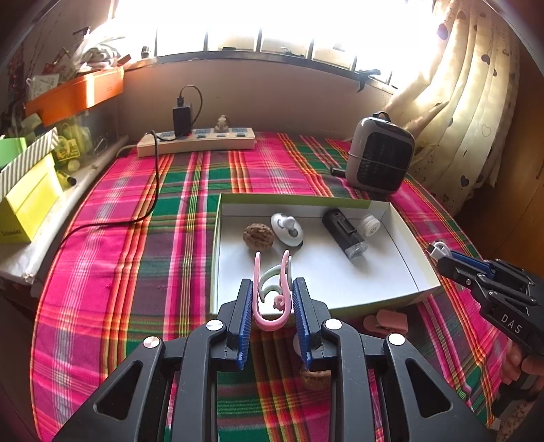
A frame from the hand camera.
In camera coordinates, the pink eraser at column 386, row 321 has a depth of sixteen centimetres.
The z-distance from the camera to the pink clip at column 271, row 326 is ten centimetres.
The Euclidean distance from the white cap at column 369, row 226 to the white knob at column 287, row 230 measures eleven centimetres.
The depth of the white box at column 413, row 269 is twenty-two centimetres.
The straight-line distance between the white box at column 413, row 269 and the walnut at column 258, row 236 is twenty centimetres.
Relative to the camera, the pale green clip at column 268, row 275 sits at a depth of thirteen centimetres.
The Euclidean distance from the power strip at column 196, row 141 to the pink clip at column 271, row 326 measures thirty-nine centimetres.
